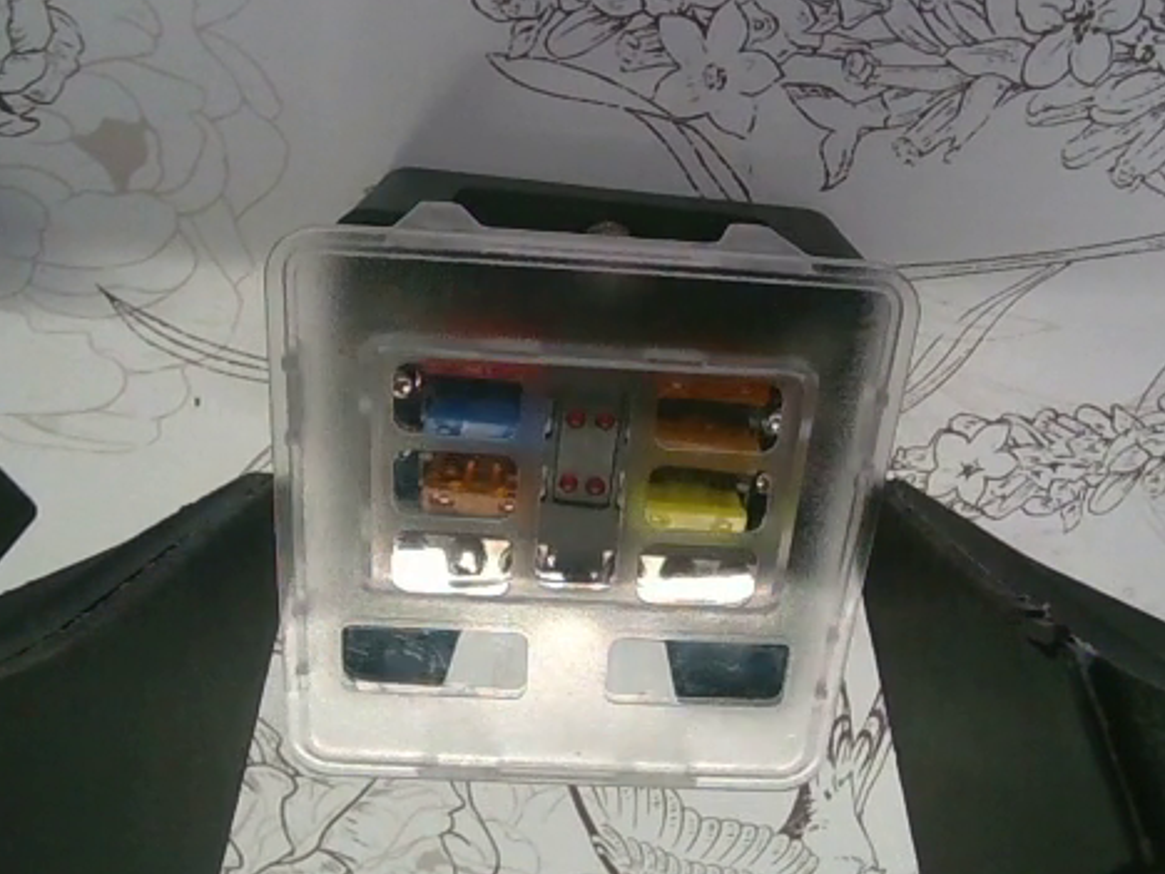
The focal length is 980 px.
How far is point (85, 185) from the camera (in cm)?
17.7
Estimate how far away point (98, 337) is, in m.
0.189
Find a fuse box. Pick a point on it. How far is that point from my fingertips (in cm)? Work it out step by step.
Where the fingertips would meet: pixel (547, 502), depth ~ 14.9 cm
Fuse box: pixel (581, 464), depth ~ 13.3 cm
Forward = object depth - fingertip depth = 13.3 - 14.9 = -1.6 cm
Right of the fingertips ~ 0.5 cm
Down from the fingertips ~ -0.7 cm
Distance = sqrt(forward**2 + right**2 + down**2) = sqrt((-1.6)**2 + 0.5**2 + (-0.7)**2) = 1.8 cm
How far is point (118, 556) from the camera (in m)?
0.106
